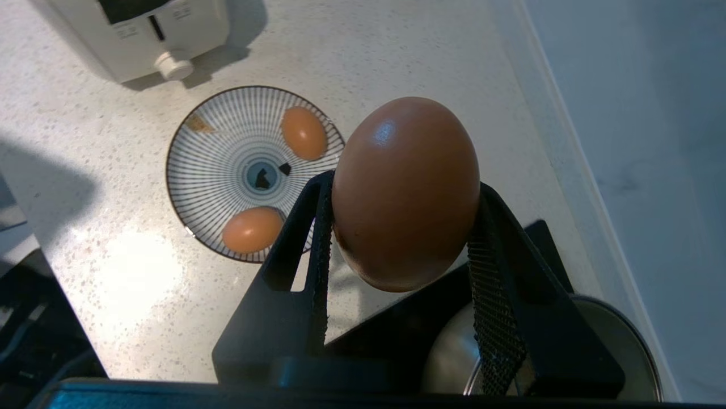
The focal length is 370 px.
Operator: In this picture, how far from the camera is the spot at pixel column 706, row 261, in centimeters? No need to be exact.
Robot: The depth is 42 centimeters.
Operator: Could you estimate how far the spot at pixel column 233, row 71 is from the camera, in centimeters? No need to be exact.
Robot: About 38 centimeters from the camera.
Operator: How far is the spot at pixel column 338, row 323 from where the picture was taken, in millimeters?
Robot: About 388 millimeters from the camera.
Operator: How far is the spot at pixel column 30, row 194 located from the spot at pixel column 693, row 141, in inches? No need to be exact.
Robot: I get 25 inches.
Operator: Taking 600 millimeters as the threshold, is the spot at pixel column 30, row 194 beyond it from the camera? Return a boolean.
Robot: false
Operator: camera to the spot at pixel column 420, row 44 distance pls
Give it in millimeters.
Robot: Looks like 445 millimeters.
